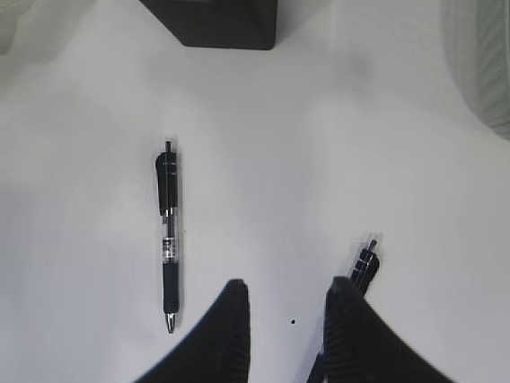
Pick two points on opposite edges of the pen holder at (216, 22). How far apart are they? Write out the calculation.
Physical span ≈ 7.8 cm
Opposite edges: (164, 25), (276, 25)
Span in pixels = 276 − 164 = 112 px
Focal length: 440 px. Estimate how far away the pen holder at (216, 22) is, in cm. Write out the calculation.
Distance = focal length × physical span ÷ span in pixels = 440 × 7.8 ÷ 112 = 30.6 cm
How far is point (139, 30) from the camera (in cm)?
35.4
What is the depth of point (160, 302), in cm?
35.0
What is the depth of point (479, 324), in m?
0.319
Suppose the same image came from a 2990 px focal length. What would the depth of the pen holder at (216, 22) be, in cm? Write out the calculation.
Distance = focal length × physical span ÷ span in pixels = 2990 × 7.8 ÷ 112 = 208.2 cm
